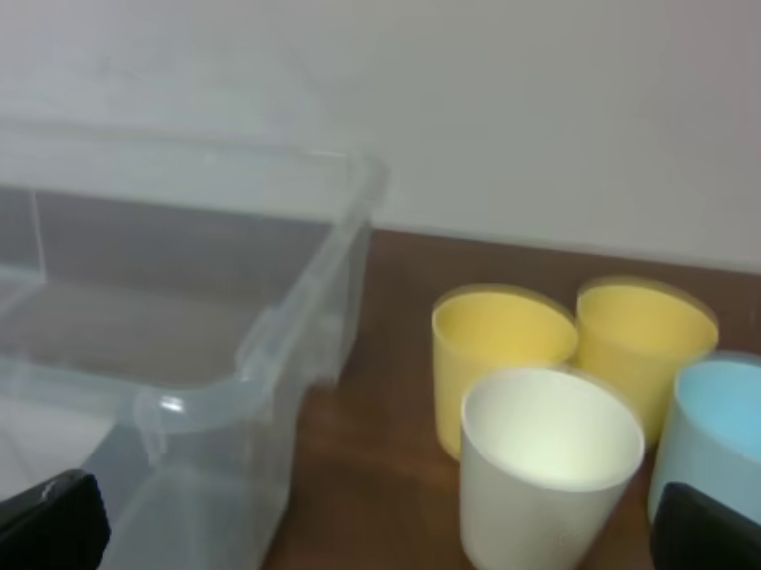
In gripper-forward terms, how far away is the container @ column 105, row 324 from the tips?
Approximately 12.3 inches.
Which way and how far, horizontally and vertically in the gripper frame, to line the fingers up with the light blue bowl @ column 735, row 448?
5.9 inches to the right and 3.0 inches down.
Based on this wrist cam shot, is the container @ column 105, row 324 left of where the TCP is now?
yes
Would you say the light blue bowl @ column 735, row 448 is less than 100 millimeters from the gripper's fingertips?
no
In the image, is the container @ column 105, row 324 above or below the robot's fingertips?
Above.
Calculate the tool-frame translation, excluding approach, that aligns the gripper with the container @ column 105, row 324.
7.8 inches to the left and 4.4 inches down.
